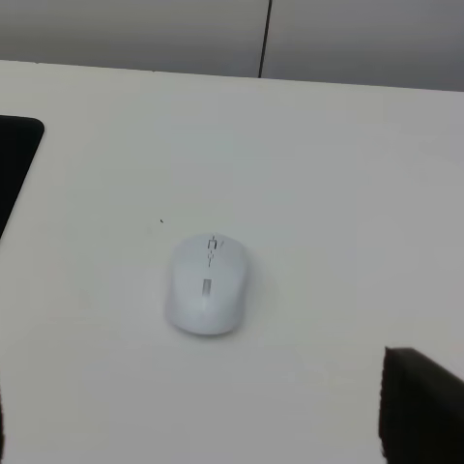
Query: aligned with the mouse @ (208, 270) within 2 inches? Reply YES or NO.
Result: NO
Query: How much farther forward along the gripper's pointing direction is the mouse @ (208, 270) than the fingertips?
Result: The mouse @ (208, 270) is 10.9 inches ahead.
